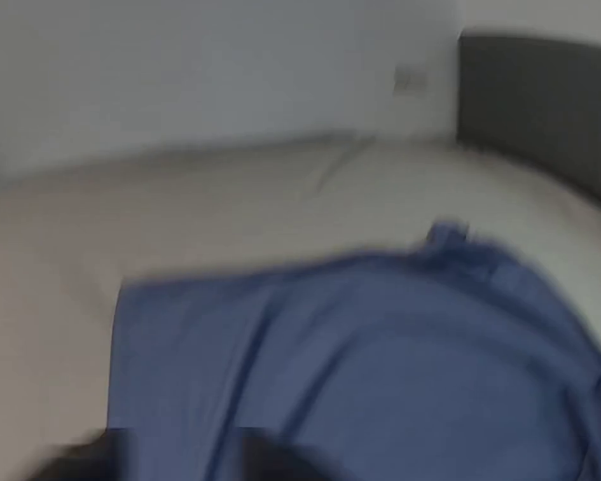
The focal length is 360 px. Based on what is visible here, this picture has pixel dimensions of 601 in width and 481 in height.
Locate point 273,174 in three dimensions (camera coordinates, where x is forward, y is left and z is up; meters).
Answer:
(0.968, 0.067, 0.176)

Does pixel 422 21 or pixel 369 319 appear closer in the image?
pixel 369 319

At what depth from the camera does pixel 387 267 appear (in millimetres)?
566

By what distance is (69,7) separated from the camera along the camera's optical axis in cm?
94.3

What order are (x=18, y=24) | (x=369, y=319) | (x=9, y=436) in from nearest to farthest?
(x=9, y=436)
(x=369, y=319)
(x=18, y=24)

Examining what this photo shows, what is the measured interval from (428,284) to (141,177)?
81.5 cm

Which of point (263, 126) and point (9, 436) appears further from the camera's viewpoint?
point (263, 126)

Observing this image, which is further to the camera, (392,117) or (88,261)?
(392,117)

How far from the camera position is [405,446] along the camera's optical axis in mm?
295

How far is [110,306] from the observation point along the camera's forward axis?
17.31 inches

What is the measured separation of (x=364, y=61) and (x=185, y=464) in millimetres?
1494

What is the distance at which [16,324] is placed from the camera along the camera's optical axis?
380mm

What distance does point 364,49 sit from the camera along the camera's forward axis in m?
1.360

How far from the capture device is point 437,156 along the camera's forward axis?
1.247m

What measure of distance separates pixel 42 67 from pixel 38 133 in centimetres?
26.8

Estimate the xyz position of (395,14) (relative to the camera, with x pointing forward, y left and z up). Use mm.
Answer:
(1329, -461, 921)

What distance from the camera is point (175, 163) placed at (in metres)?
1.091

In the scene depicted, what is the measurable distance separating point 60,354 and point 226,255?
305 millimetres

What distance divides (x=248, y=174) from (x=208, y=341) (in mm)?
649

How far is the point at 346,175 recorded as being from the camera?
98.0 centimetres

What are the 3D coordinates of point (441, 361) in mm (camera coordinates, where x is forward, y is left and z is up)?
(397, -171, -132)

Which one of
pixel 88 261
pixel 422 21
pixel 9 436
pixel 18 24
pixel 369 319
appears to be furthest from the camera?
pixel 422 21

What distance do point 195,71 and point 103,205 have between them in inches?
27.38
